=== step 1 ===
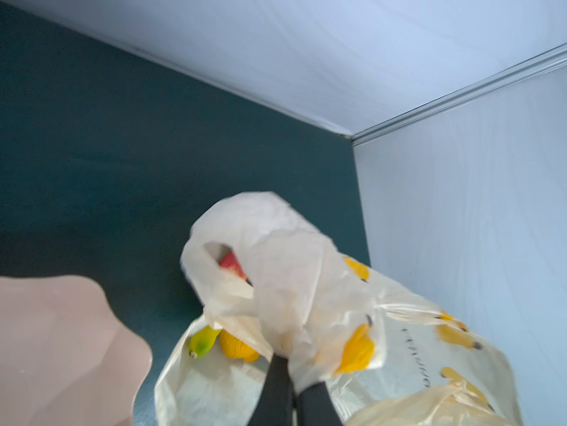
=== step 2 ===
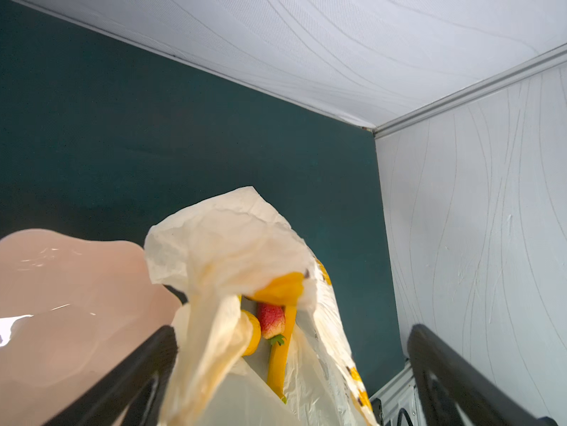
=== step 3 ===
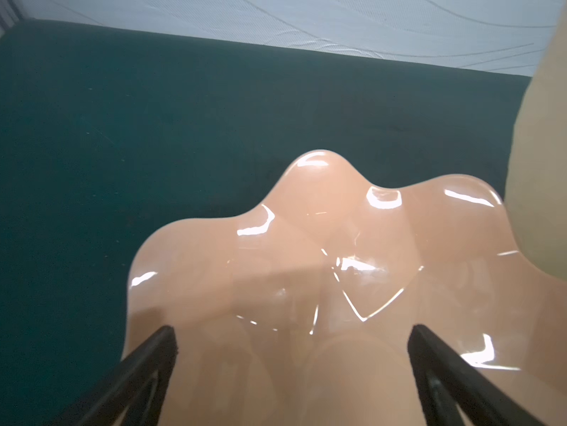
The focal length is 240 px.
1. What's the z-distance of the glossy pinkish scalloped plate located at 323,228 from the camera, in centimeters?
15.4 cm.
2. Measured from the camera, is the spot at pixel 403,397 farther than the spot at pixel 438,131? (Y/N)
N.
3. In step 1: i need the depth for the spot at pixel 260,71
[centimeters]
45.2 cm.
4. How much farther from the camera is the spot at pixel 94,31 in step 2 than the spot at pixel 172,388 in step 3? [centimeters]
25.0 cm.
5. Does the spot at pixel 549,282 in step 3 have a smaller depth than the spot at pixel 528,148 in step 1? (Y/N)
Y.
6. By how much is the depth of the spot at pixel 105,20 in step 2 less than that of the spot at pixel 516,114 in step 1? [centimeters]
18.7 cm.
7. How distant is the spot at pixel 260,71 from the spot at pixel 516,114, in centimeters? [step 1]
60.1 cm.
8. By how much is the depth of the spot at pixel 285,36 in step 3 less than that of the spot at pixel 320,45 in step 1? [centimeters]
5.9 cm.
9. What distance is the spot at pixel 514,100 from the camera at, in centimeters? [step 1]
53.8 cm.
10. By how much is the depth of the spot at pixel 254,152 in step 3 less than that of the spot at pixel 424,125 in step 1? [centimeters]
44.7 cm.
